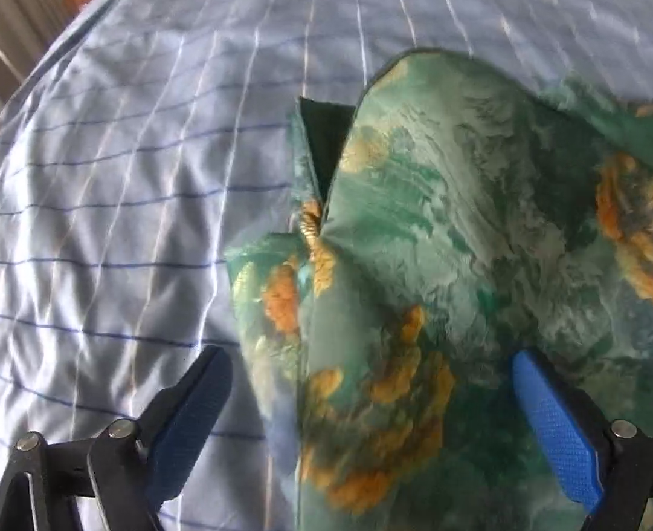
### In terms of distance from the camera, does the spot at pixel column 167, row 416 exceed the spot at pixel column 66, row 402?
nope

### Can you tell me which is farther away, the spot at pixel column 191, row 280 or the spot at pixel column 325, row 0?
the spot at pixel column 325, row 0

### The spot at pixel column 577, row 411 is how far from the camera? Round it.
~7cm

